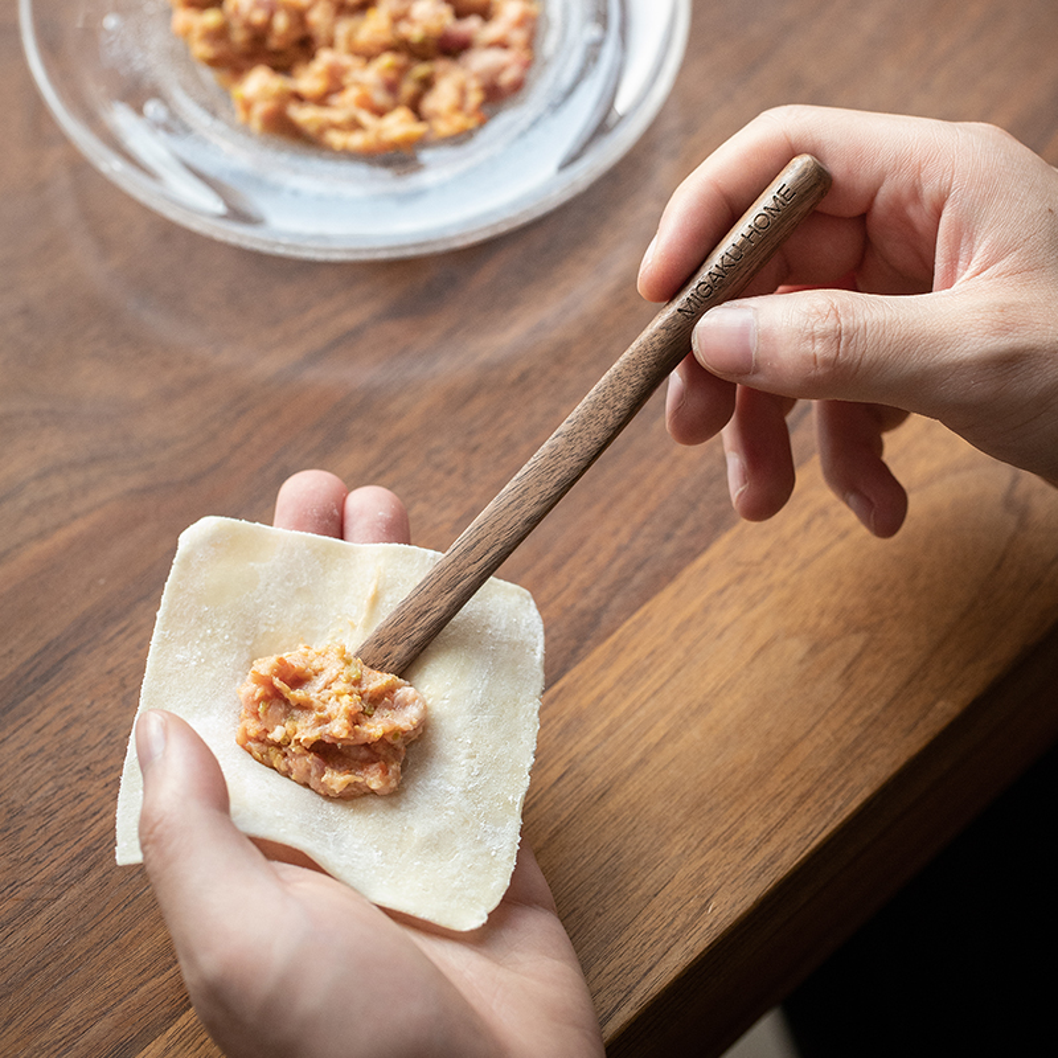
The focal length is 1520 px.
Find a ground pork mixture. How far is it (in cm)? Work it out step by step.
Position in the image: (329, 721)
Endpoints: (240, 694), (410, 741)
Size in the image = √((410 − 240)² + (741 − 694)²) = 176 px
Actual size ≈ 3.8 cm
Distance from the camera = focal length × actual size / size in the image = 1520 × 3.8 / 176 = 32.8 cm
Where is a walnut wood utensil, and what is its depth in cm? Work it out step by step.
Position in the image: (594, 421)
Endpoints: (376, 667), (820, 167)
Size in the image = √((820 − 376)² + (667 − 167)²) = 669 px
Actual size ≈ 14.9 cm
Distance from the camera = focal length × actual size / size in the image = 1520 × 14.9 / 669 = 33.9 cm
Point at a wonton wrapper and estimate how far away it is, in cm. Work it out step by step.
Position in the image: (442, 767)
Endpoints: (176, 561), (517, 847)
Size in the image = √((517 − 176)² + (847 − 561)²) = 445 px
Actual size ≈ 9.8 cm
Distance from the camera = focal length × actual size / size in the image = 1520 × 9.8 / 445 = 33.5 cm
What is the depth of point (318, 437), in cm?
41.2
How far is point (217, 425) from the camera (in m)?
0.41
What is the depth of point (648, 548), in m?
0.40
